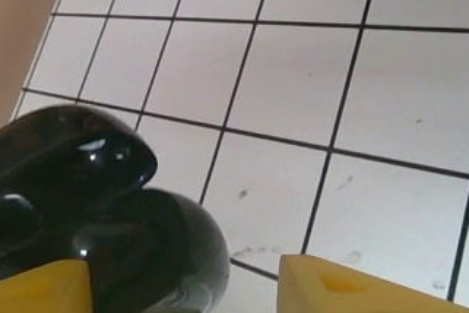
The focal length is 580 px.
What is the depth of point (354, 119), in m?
0.425
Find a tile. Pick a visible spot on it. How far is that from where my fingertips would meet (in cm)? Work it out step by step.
Where the fingertips would meet: at (183, 288), depth ≈ 9.3 cm
Tile: at (420, 91), depth ≈ 40.3 cm
Forward = object depth - fingertip depth = 40.3 - 9.3 = 31.0 cm
Right of the fingertips ≈ 17.3 cm
Down from the fingertips ≈ -2.3 cm
Straight-line distance = √(forward² + right² + down²) = √(31.0² + 17.3² + (-2.3)²) = 35.6 cm
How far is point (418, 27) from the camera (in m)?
0.420
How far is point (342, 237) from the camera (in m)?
0.399
